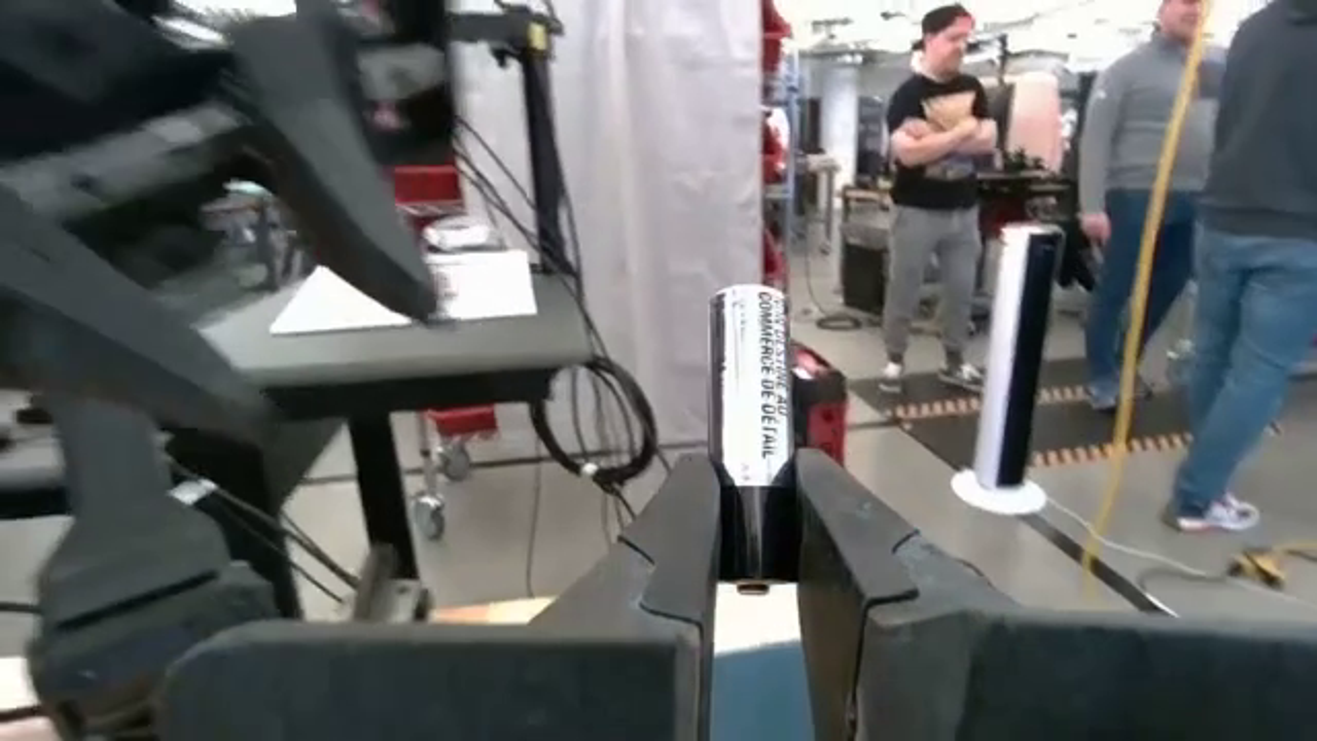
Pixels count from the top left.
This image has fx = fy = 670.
- Let me know the depth of the slim silver battery at 752,443. [centimeters] A rough figure will do. Reply in plain English.
- That's 11 centimeters.
- Along its longest axis, how long is the slim silver battery at 752,443 in centimeters? A rough figure will do. Reply in plain English.
- Best guess, 5 centimeters.
